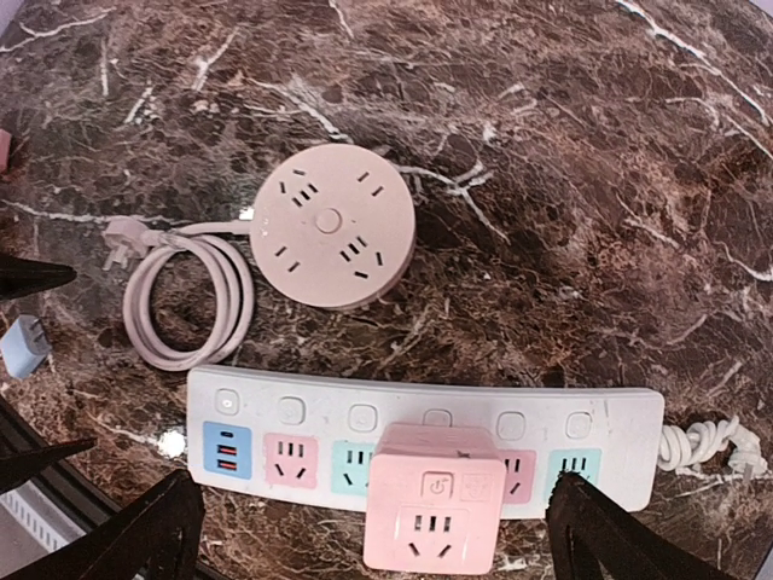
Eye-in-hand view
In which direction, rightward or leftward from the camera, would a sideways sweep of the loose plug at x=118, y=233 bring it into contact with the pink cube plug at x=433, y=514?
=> Rightward.
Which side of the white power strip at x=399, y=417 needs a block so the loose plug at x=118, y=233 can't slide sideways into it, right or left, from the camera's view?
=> Left.
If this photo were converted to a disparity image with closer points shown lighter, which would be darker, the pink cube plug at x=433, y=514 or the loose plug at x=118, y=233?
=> The loose plug.
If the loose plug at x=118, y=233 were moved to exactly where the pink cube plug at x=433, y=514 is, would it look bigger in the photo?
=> Yes.
